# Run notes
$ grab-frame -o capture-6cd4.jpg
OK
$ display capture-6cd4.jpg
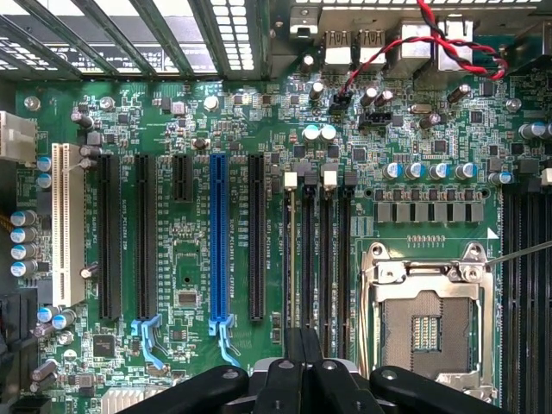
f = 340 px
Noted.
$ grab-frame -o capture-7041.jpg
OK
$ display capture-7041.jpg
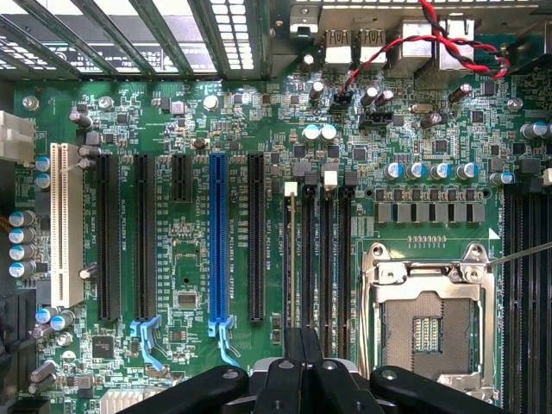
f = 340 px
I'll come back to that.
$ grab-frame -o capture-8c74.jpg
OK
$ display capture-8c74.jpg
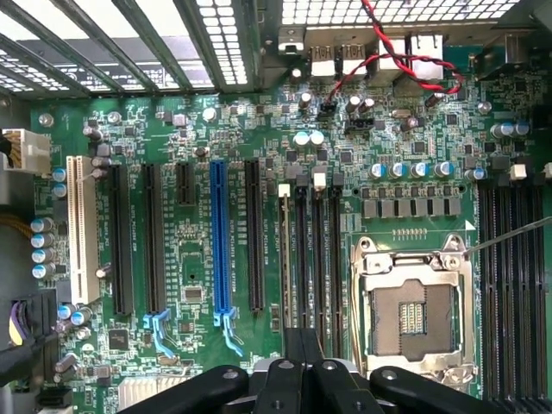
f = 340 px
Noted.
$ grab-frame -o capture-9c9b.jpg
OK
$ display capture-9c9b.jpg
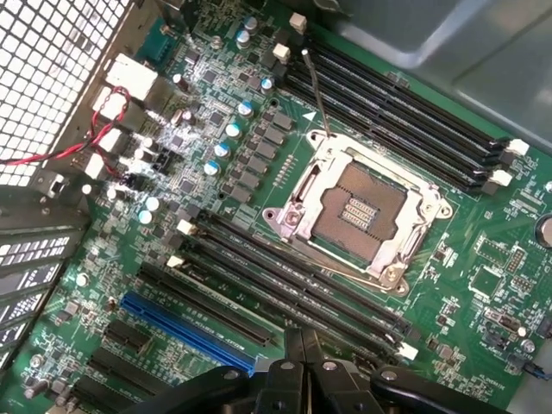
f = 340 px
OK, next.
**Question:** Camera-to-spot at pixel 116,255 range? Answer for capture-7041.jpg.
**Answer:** I'd say 18.7 cm.

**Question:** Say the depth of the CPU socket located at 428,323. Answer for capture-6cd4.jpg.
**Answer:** It's 19.1 cm away.

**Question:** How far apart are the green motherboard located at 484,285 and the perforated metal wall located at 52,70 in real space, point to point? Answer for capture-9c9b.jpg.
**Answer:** My estimate is 26.5 cm.

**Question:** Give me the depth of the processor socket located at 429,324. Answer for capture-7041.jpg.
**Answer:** 19.1 cm, roughly.

